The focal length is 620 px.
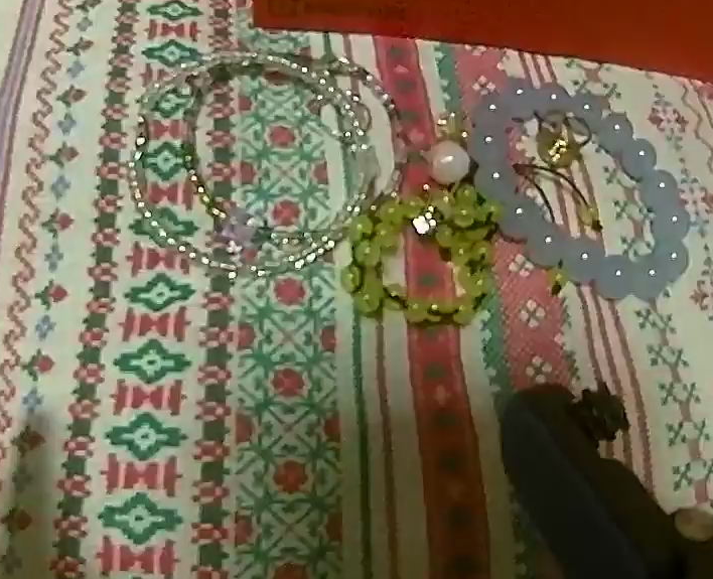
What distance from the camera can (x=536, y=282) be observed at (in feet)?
0.522

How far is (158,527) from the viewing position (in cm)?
11.8

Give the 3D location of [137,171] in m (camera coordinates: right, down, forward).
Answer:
(-0.056, -0.030, 0.150)

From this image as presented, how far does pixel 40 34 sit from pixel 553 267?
0.543 feet

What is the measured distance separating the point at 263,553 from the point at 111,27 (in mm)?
150

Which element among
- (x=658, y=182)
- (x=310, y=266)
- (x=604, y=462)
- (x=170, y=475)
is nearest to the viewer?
(x=604, y=462)

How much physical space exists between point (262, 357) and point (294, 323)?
0.037ft

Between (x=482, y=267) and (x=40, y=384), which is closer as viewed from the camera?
(x=40, y=384)

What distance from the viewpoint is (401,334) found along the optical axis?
14.7cm

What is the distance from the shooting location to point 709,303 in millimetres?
163

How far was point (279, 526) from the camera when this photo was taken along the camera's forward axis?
0.124 m

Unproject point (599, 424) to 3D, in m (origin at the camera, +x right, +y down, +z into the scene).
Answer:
(0.060, 0.033, 0.141)

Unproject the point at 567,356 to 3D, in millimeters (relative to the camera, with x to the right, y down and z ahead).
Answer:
(55, 18, 153)

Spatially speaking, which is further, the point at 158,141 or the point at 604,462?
the point at 158,141

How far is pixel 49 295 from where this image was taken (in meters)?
0.137

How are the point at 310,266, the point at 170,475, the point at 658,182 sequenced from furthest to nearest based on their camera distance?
the point at 658,182
the point at 310,266
the point at 170,475

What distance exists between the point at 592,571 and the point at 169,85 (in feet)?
0.501

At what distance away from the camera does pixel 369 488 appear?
0.132 m

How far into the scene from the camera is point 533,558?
0.428 feet

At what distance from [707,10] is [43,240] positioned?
21.3 centimetres

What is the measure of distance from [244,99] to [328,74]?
0.026m

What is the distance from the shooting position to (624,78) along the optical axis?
0.621ft
